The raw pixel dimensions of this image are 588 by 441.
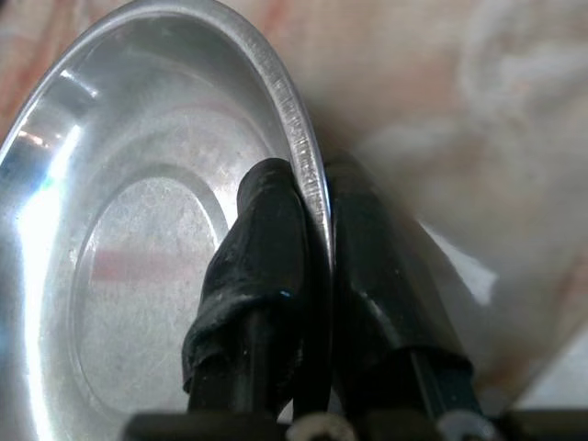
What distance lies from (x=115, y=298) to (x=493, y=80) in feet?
0.50

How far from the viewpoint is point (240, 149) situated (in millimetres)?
126

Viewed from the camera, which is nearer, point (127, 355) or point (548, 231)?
point (548, 231)

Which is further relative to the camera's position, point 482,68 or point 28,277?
point 28,277

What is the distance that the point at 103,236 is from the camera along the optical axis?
0.543ft

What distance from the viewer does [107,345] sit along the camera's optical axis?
0.15 metres

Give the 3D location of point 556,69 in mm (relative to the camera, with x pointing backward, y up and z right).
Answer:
(-87, 34, 62)

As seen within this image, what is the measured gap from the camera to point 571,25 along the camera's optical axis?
0.09 metres

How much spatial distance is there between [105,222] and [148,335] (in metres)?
0.06

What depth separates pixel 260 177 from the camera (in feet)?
0.25

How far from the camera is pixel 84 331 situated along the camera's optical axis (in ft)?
0.52

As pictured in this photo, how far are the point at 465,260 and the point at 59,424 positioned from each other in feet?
0.53

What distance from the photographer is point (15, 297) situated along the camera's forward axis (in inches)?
6.86

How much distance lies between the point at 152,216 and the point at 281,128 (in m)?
0.09

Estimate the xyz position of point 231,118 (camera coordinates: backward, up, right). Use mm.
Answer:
(-129, 34, -21)

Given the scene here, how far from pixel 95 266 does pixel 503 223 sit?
0.16m

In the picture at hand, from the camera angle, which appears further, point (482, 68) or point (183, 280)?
point (183, 280)

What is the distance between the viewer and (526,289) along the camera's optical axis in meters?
0.08

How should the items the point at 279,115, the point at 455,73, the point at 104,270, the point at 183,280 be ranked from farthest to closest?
the point at 104,270 > the point at 183,280 > the point at 455,73 > the point at 279,115

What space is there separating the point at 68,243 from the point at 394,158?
15.6cm

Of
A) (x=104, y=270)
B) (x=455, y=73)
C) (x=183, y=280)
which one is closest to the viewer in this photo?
(x=455, y=73)

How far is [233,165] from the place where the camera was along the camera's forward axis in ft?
0.41

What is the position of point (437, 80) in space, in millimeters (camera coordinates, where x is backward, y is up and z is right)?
(-102, 37, 40)
